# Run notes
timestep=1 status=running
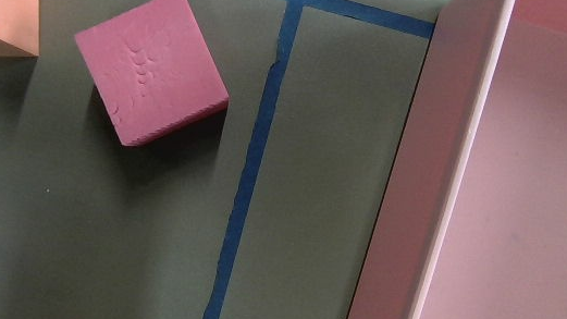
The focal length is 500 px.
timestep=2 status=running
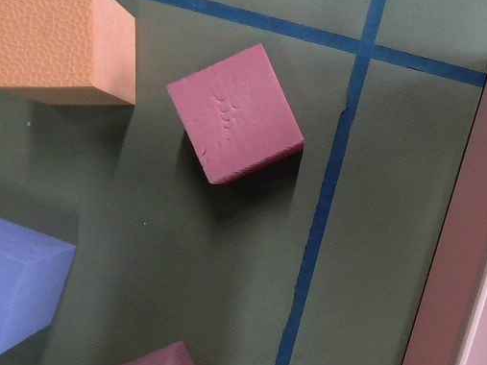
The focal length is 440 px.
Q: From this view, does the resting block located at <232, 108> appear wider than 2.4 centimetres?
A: yes
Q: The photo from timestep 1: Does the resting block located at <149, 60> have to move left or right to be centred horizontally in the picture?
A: right
